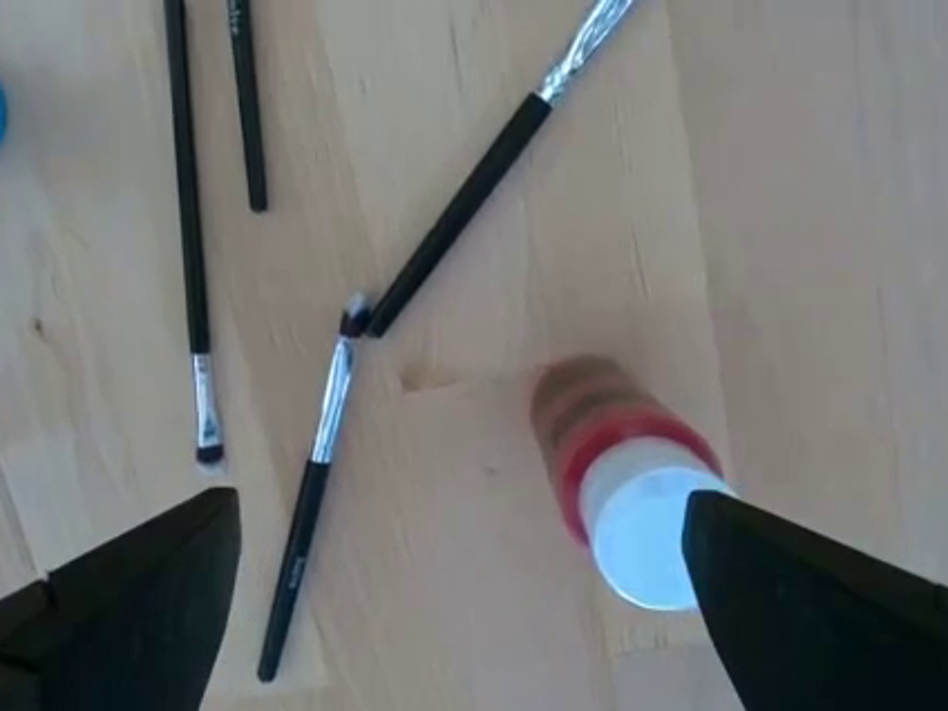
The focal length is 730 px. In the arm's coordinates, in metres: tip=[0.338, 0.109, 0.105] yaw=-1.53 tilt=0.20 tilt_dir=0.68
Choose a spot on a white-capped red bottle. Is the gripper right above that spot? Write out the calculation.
White-capped red bottle: at (642, 501)
Going straight down, the gripper lands at: (483, 382)
Offset right in the picture ~ 0.029 m
Offset up in the picture ~ -0.002 m
Picture right, in the arm's axes = (cos(yaw), sin(yaw)) = (cos(-1.53), sin(-1.53)) = (0.041, -0.999)
Picture up, in the arm's axes = (-sin(yaw), cos(yaw)) = (0.999, 0.041)
Move = offset right * picture right + offset up * picture up = 0.029 * (0.041, -0.999) + (-0.002) * (0.999, 0.041) = (-0.001, -0.029) m
Goal = tip + move = (0.338, 0.109) + (-0.001, -0.029) = (0.337, 0.080) m
Distance to move = sqrt((-0.001)**2 + (-0.029)**2) = 0.029 m
Lined up (within 0.02 m)? 0.029 >= 0.02, so no
